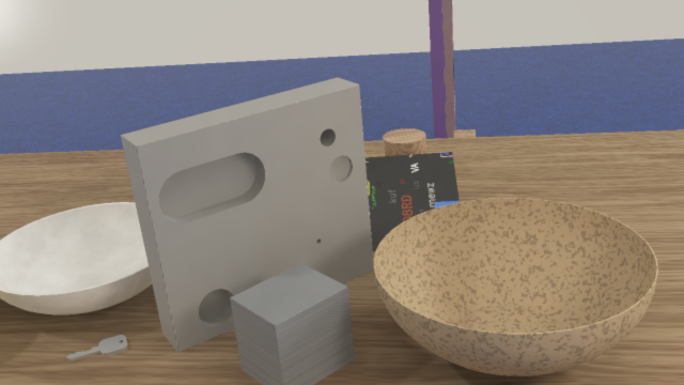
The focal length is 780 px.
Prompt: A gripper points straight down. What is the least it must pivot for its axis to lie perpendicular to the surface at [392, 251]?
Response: 76°

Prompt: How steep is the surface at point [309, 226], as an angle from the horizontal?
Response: 90°

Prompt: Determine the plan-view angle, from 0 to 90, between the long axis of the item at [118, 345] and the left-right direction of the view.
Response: 22°

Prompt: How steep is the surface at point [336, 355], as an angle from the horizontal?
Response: 90°

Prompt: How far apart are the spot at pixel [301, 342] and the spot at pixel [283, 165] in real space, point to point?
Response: 6.3 in

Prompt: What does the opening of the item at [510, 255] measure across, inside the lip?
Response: 8.3 in

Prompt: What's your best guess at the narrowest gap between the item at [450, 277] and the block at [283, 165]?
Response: 2.4 in

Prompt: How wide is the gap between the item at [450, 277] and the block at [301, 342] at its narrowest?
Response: 0.9 in

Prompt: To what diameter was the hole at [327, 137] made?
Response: 0.6 in

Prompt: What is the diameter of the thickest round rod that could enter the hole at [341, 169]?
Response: 1.0 in

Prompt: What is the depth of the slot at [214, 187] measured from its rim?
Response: 0.6 in

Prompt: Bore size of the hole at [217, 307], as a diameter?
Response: 1.4 in

